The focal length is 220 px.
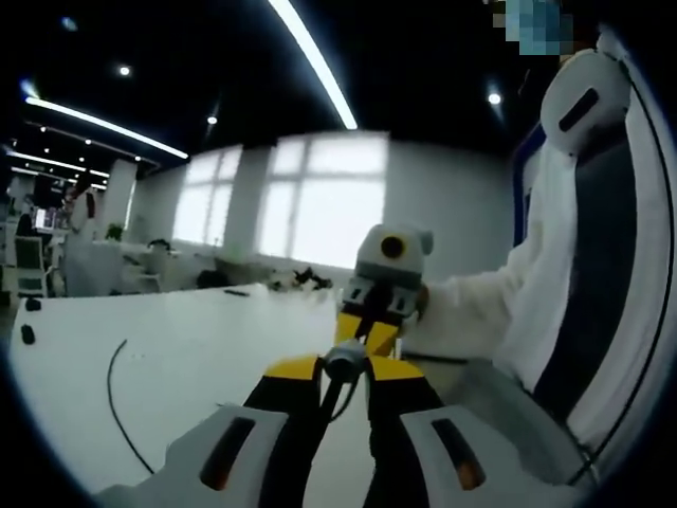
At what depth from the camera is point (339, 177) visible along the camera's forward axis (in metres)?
2.570

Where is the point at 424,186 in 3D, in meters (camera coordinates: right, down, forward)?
(0.939, -0.764, 2.308)

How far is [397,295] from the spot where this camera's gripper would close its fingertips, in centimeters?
12.9

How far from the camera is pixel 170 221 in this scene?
326.3 centimetres

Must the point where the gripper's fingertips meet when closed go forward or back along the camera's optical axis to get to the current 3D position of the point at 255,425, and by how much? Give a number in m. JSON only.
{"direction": "back", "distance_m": 0.070}

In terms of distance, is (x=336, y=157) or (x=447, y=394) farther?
(x=336, y=157)

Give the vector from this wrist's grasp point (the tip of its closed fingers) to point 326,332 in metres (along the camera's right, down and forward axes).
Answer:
(-0.068, 0.279, 0.810)

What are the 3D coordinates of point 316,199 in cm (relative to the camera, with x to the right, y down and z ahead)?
(-29.3, -66.7, 262.9)

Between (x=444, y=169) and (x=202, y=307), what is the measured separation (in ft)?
8.554

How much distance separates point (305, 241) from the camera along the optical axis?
265.0 centimetres

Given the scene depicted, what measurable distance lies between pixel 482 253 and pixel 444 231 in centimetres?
51.9

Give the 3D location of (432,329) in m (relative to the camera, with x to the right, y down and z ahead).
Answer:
(0.143, 0.117, 0.317)

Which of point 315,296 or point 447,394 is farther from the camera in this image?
point 315,296

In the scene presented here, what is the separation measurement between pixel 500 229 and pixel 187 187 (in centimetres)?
480.4

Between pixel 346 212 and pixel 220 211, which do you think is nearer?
pixel 346 212

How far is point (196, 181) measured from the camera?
10.345 feet

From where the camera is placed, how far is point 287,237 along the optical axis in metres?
2.706

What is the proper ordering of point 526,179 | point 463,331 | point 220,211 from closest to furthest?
1. point 463,331
2. point 526,179
3. point 220,211

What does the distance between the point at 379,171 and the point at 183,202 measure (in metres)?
3.353

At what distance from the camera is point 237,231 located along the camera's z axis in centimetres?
289.0

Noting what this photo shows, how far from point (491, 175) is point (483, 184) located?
0.601ft

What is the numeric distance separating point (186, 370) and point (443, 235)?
2429mm

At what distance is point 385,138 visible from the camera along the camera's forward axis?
2.435m

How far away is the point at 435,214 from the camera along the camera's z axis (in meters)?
2.274

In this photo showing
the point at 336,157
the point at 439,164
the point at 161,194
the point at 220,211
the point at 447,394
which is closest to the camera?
the point at 447,394

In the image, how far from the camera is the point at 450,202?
223.3cm

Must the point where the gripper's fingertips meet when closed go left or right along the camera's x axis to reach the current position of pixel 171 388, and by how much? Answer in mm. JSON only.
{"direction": "left", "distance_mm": 374}
